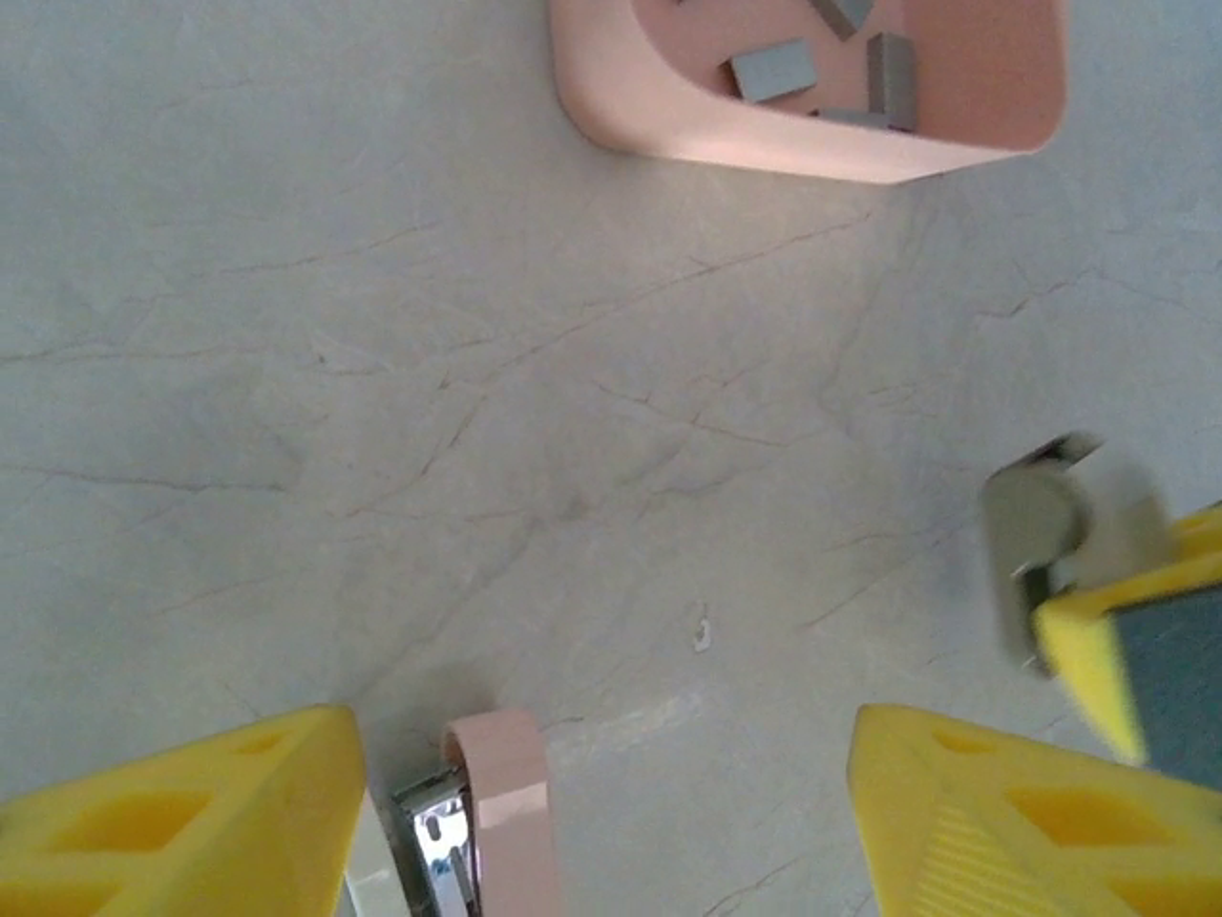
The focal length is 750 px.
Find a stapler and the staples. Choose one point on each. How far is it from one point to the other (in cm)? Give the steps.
Stapler: at (503, 812), depth ≈ 13.9 cm
Staples: at (772, 71), depth ≈ 19.0 cm
Offset across the image ≈ 17.6 cm
Depth offset = 19.0 − 13.9 = 5.1 cm
Total distance = √(offset across the image² + depth offset²) = √(17.6² + 5.1²) = 18.3 cm
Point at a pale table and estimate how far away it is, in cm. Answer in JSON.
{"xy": [382, 384], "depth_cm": 15.3}
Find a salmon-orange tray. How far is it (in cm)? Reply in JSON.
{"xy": [631, 96], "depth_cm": 14.9}
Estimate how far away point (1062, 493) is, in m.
0.176
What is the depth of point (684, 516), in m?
0.187
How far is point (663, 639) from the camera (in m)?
0.184
